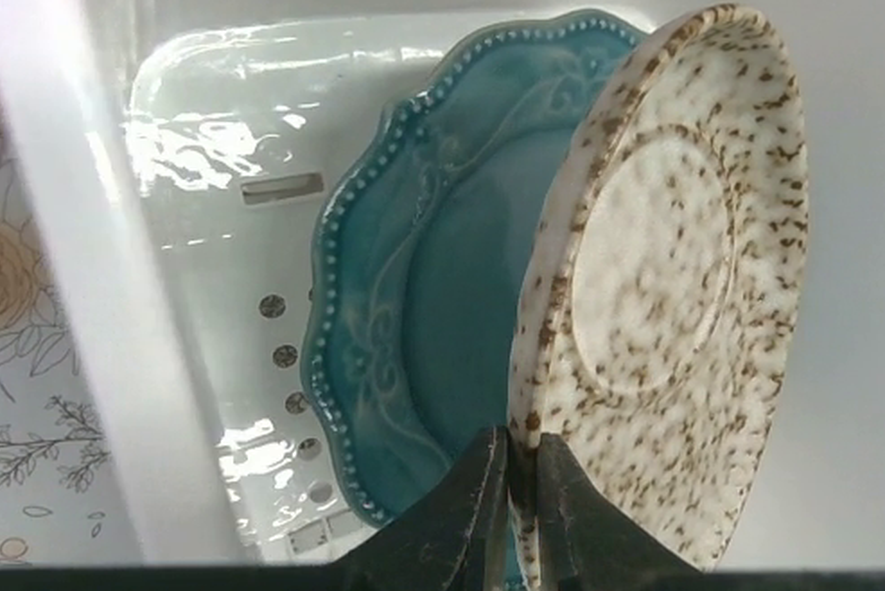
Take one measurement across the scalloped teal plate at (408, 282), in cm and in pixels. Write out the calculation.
Physical size ~ 15.5 cm
Edge pixels: (344, 499), (520, 22)
Size in pixels = sqrt((520 - 344)**2 + (499 - 22)**2) = 508 px
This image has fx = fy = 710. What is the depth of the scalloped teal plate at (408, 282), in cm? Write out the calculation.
Depth = focal length * physical size / size in pixels = 710 * 15.5 / 508 = 21.7 cm
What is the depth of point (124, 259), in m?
0.097
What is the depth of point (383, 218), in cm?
20.4
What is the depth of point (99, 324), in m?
0.096
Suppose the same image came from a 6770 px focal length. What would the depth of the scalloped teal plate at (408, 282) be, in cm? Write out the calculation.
Depth = focal length * physical size / size in pixels = 6770 * 15.5 / 508 = 206.6 cm
